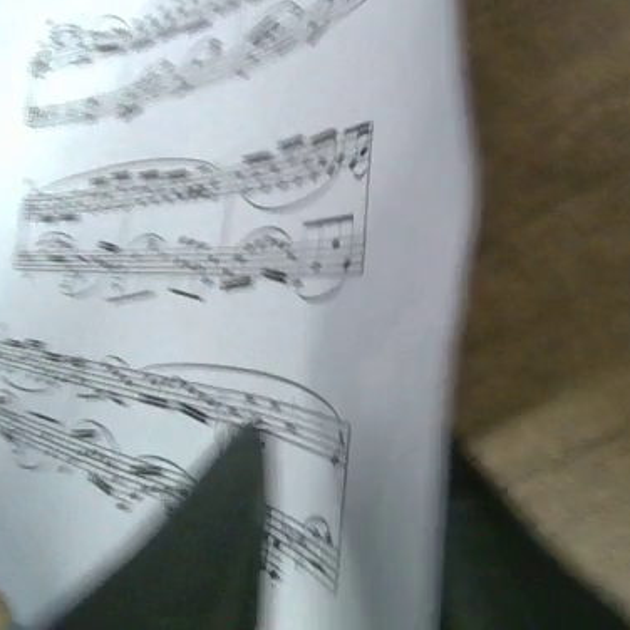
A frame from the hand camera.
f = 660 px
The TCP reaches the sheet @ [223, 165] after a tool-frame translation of 3 centimeters left, 2 centimeters up and 8 centimeters forward.
